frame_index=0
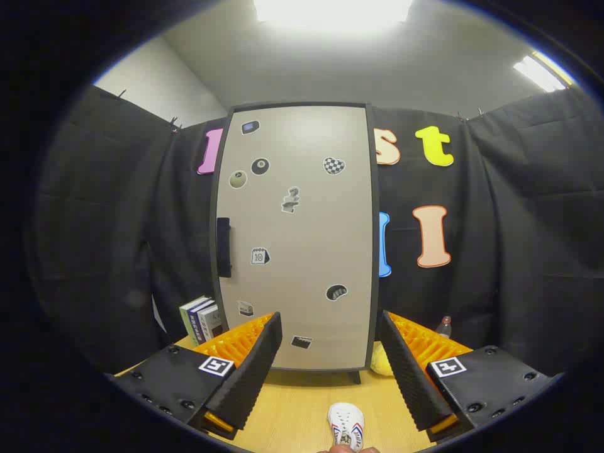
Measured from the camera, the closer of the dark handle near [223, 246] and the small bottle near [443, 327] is the dark handle.
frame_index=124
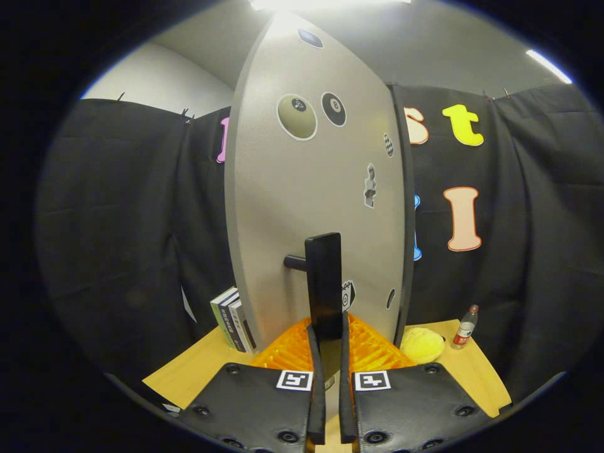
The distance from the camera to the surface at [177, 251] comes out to 698 mm.
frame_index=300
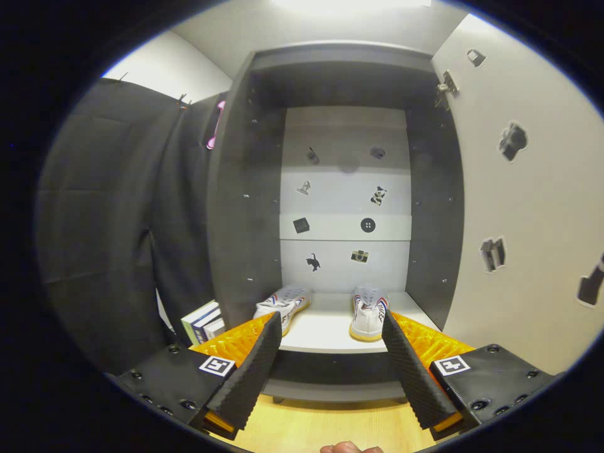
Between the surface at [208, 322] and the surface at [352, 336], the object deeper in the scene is the surface at [208, 322].
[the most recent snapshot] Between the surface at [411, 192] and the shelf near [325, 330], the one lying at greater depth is the surface at [411, 192].
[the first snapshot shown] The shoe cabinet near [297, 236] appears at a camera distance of 448 mm.
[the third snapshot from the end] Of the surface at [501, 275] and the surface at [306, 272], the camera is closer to the surface at [306, 272].
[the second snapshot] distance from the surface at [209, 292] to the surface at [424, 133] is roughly 888 mm
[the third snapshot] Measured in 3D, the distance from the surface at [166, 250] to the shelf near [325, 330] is 796 mm.
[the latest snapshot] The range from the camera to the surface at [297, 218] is 536 mm.
